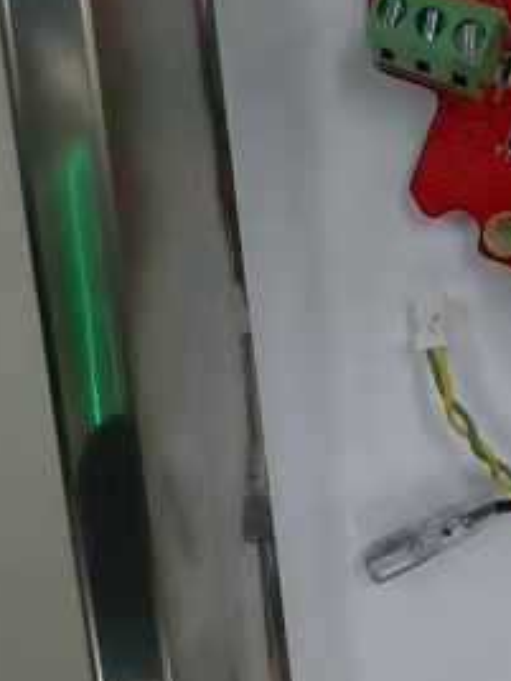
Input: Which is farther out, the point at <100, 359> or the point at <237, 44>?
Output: The point at <237, 44>
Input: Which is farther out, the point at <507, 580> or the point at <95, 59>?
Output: The point at <507, 580>
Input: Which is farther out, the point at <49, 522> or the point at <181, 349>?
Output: The point at <49, 522>
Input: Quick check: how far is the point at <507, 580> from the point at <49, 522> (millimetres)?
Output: 75 millimetres
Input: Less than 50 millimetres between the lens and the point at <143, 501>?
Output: No
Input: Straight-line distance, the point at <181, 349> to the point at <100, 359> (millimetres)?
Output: 14 millimetres
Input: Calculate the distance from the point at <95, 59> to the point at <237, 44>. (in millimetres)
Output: 32 millimetres
